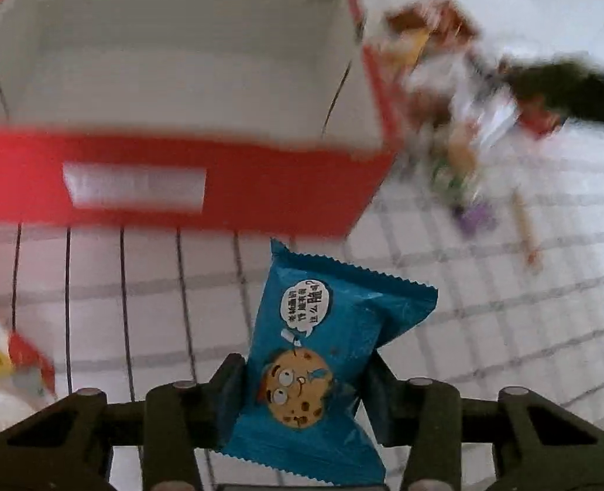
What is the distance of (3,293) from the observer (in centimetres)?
22.8

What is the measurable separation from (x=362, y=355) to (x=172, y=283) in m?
0.169

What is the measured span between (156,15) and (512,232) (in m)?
0.363

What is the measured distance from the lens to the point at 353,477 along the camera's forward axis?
11.7 cm

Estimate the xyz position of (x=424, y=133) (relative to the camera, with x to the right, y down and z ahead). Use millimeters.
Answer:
(105, -97, 361)

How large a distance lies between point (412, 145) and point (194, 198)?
0.210 m

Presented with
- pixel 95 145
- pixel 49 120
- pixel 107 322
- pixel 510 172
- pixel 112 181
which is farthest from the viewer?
pixel 510 172

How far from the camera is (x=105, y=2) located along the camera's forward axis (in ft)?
1.004

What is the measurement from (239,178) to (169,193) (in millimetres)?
41

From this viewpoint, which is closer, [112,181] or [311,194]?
[112,181]

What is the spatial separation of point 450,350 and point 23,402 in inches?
10.62

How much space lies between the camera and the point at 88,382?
0.219 meters

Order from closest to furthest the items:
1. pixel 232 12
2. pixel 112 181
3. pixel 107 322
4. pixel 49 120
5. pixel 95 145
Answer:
pixel 95 145
pixel 112 181
pixel 107 322
pixel 49 120
pixel 232 12

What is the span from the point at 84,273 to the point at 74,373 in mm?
64

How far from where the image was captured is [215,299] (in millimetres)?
262

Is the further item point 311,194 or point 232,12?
point 232,12

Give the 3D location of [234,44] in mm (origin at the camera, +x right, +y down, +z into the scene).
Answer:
(-61, -183, 367)

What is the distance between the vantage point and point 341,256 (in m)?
0.297

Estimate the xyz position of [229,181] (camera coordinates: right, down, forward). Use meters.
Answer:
(-0.038, -0.033, 0.226)

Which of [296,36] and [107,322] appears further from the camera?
[296,36]

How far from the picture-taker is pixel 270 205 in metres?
0.252

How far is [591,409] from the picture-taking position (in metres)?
0.285

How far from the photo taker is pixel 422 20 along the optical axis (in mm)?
414
